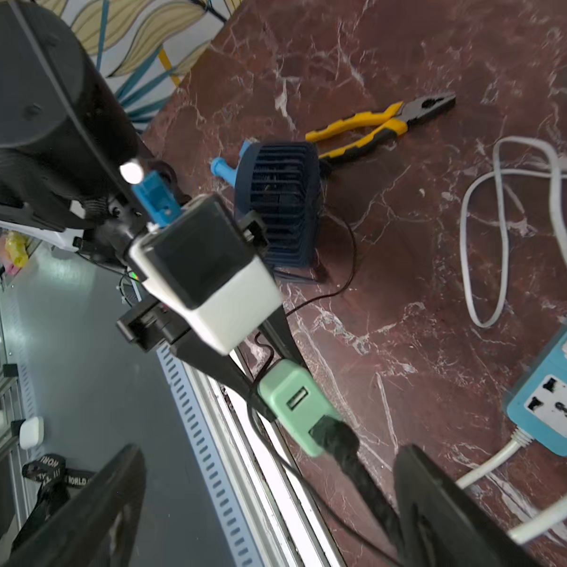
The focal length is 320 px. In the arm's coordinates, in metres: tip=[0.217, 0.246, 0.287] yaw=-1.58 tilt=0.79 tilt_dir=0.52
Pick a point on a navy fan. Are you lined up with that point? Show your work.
Navy fan: at (278, 206)
Spot straight below the gripper: (335, 415)
Gap right in the image ≈ -0.079 m
Gap up in the image ≈ 0.158 m
Image right, in the arm's axes = (cos(yaw), sin(yaw)) = (cos(-1.58), sin(-1.58)) = (-0.009, -1.000)
Image up, in the arm's axes = (-sin(yaw), cos(yaw)) = (1.000, -0.009)
Move = gap right × image right + gap up × image up = -0.079 × (-0.009, -1.000) + 0.158 × (1.000, -0.009) = (0.159, 0.078) m
Target = tip + move = (0.217, 0.246) + (0.159, 0.078) = (0.376, 0.324) m
Distance to move = √(0.159² + 0.078²) = 0.177 m
Lined up (within 0.02 m)? 0.177 ≥ 0.02, so no
